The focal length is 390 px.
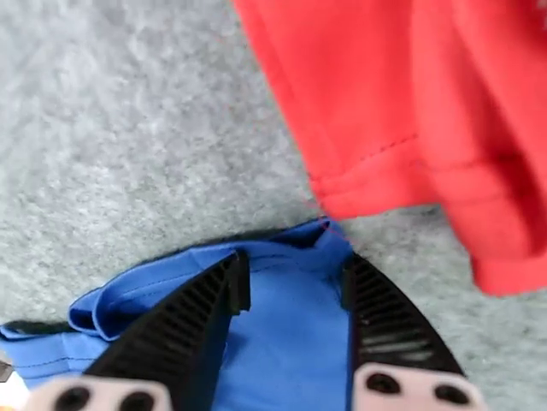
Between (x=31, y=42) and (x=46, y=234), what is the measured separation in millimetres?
75

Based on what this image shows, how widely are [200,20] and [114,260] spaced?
0.097m

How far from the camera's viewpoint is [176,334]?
9.2 cm

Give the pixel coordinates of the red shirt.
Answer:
[410, 102]

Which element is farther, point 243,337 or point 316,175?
point 243,337

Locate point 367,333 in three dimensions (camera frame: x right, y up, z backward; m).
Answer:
(0.024, -0.030, -0.090)

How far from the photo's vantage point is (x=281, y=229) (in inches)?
4.68

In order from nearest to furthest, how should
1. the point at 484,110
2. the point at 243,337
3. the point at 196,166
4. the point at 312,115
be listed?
the point at 484,110
the point at 312,115
the point at 196,166
the point at 243,337

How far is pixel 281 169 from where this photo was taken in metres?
0.104

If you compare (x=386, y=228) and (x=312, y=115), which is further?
(x=386, y=228)

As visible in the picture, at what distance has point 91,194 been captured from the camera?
124 millimetres

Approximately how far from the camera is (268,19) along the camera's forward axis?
0.230 feet

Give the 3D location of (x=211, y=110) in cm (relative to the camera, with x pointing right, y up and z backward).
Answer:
(-1.3, 2.2, -9.5)

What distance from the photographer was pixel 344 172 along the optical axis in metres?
0.090

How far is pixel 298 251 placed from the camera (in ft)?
0.385

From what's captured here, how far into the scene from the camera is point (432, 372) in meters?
0.077

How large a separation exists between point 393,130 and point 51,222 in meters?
0.117

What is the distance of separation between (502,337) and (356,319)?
7.7cm
